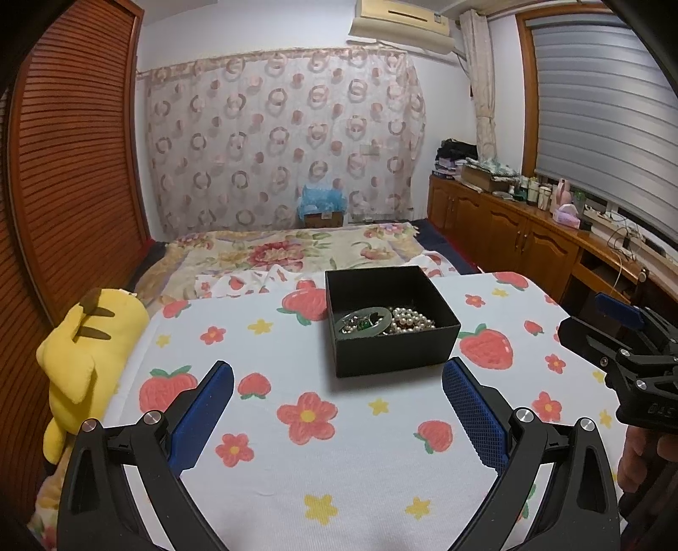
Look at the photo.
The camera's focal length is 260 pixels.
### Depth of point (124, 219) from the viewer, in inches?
Approximately 32.2 inches.

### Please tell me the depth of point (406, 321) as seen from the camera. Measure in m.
It's about 0.298 metres away.

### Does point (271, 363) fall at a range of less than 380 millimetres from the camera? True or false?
true

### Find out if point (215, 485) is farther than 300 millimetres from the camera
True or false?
false

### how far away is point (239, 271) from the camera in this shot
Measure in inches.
Depth: 39.0 inches.

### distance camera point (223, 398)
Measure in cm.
Roughly 9.5 centimetres from the viewpoint.

